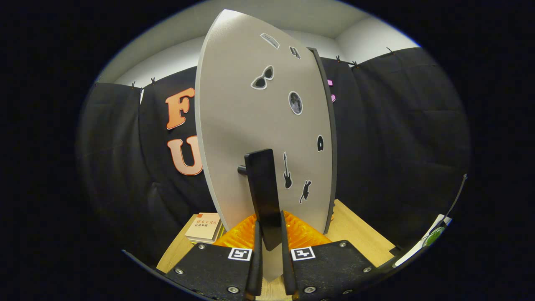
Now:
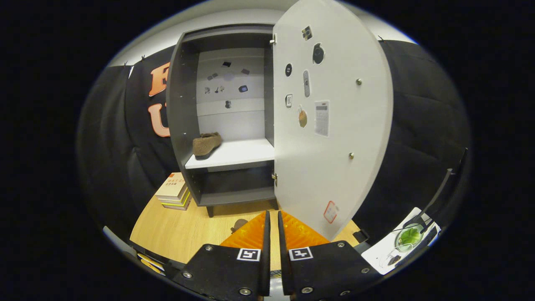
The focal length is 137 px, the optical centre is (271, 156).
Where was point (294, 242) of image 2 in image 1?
on the gripper
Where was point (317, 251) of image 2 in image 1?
on the gripper
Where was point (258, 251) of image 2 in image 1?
on the gripper
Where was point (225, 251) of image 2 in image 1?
on the gripper
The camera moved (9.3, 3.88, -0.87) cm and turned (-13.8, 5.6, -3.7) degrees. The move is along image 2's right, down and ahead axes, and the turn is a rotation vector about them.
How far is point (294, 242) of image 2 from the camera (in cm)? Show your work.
Same point in image 1: it moves with the camera, so can't triangulate
Depth by eye: about 7.7 cm
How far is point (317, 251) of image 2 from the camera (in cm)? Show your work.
Same point in image 1: it moves with the camera, so can't triangulate
Depth by eye: about 5.8 cm
